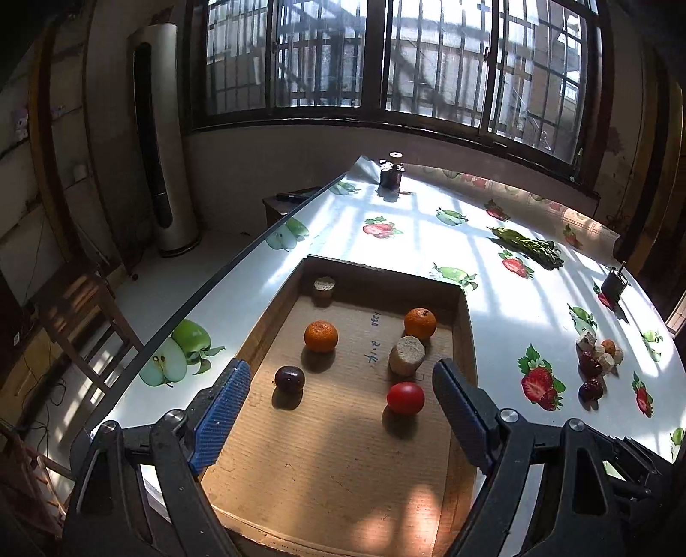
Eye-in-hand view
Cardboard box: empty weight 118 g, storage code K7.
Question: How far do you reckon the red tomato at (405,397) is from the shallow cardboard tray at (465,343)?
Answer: 3.7 inches

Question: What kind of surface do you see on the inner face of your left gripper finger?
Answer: It has a blue pad with a ridged texture.

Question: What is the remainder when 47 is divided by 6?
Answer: The remainder is 5, since 6 times 7 is 42.

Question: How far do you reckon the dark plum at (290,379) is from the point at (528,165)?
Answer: 56.2 inches

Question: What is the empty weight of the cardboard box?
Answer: The cardboard box weighs 118 g when empty.

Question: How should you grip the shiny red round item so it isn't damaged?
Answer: Gently, with light, even pressure.

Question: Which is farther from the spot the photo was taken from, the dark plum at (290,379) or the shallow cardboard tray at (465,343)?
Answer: the shallow cardboard tray

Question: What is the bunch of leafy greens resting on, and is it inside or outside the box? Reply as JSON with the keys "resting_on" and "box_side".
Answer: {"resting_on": "tablecloth", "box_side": "outside"}

